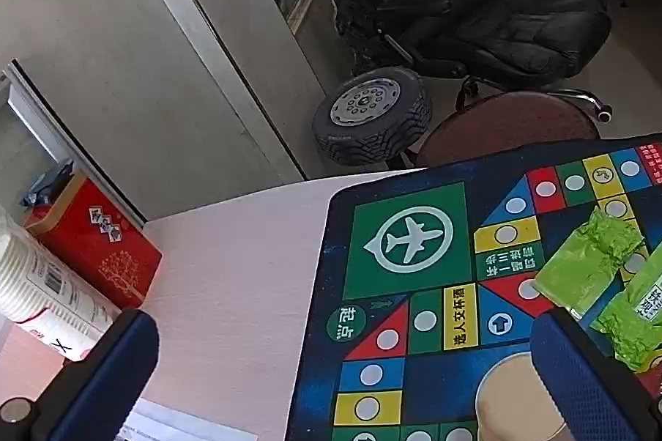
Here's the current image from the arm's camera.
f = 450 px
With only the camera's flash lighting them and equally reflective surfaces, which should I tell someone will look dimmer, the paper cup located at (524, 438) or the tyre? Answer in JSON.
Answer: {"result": "the tyre"}
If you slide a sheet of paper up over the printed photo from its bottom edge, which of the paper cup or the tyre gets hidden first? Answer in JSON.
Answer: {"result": "the paper cup"}
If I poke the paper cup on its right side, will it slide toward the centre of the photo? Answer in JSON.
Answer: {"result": "yes"}
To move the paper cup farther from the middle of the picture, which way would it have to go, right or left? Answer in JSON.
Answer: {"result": "right"}
